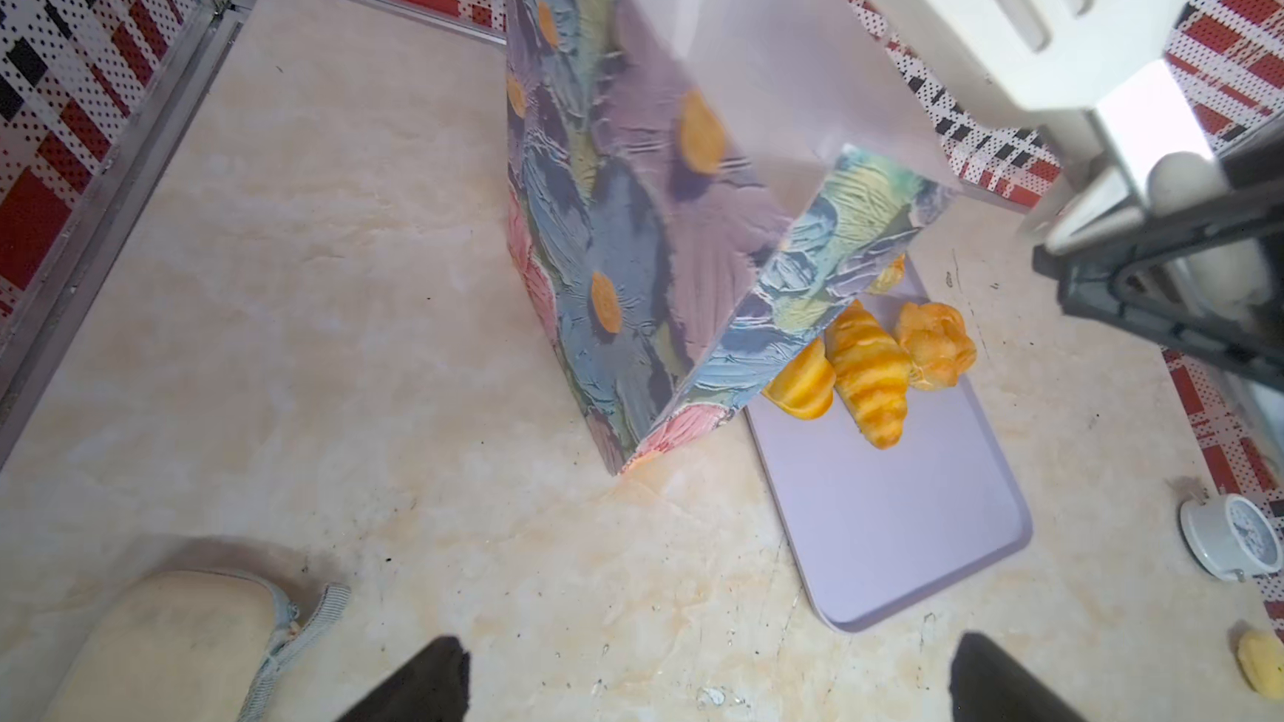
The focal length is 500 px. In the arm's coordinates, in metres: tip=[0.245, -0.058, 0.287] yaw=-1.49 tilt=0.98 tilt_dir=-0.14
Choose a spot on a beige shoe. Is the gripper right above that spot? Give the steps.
Beige shoe: pixel (134, 695)
Where the gripper would land: (574, 662)
Error right in the picture ~ -0.199 m
Error up in the picture ~ -0.010 m
Picture right, in the arm's axes = (cos(yaw), sin(yaw)) = (cos(-1.49), sin(-1.49)) = (0.081, -0.997)
Picture up, in the arm's axes = (-sin(yaw), cos(yaw)) = (0.997, 0.081)
Move = error right * picture right + error up * picture up = -0.199 * (0.081, -0.997) + (-0.010) * (0.997, 0.081) = (-0.026, 0.198) m
Goal = tip + move = (0.245, -0.058) + (-0.026, 0.198) = (0.219, 0.140) m
Length of the move = sqrt((-0.026)**2 + 0.198**2) = 0.200 m
Lined up (within 0.02 m)? 0.200 >= 0.02, so no
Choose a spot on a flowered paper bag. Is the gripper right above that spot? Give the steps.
Flowered paper bag: pixel (641, 251)
Where the gripper would land: (574, 662)
Error right in the picture ~ -0.005 m, ignoring height (the point only appears right of the landing spot because of the viewpoint)
Error up in the picture ~ 0.156 m
Picture right, in the arm's axes = (cos(yaw), sin(yaw)) = (cos(-1.49), sin(-1.49)) = (0.081, -0.997)
Picture up, in the arm's axes = (-sin(yaw), cos(yaw)) = (0.997, 0.081)
Move = error right * picture right + error up * picture up = -0.005 * (0.081, -0.997) + 0.156 * (0.997, 0.081) = (0.155, 0.018) m
Goal = tip + move = (0.245, -0.058) + (0.155, 0.018) = (0.400, -0.040) m
Length of the move = sqrt(0.155**2 + 0.018**2) = 0.156 m
Lined up (within 0.02 m)? 0.156 >= 0.02, so no
